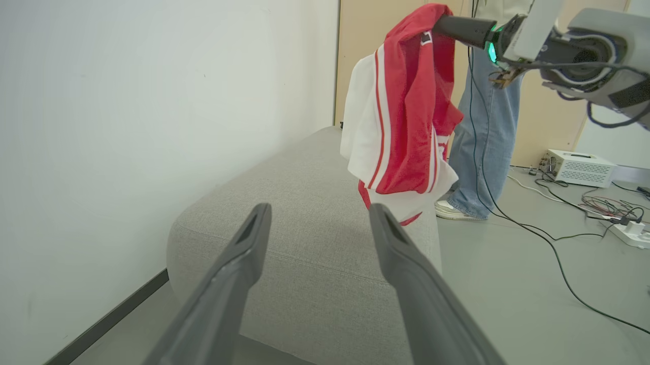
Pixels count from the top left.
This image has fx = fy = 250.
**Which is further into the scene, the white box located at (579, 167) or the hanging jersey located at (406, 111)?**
the white box

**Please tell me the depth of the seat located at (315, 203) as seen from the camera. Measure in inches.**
21.8 inches

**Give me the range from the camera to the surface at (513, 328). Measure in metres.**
0.696 metres

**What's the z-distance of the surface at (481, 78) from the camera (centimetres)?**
93.6 centimetres

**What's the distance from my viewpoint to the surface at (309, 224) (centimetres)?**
49.1 centimetres

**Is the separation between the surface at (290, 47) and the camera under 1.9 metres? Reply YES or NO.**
YES

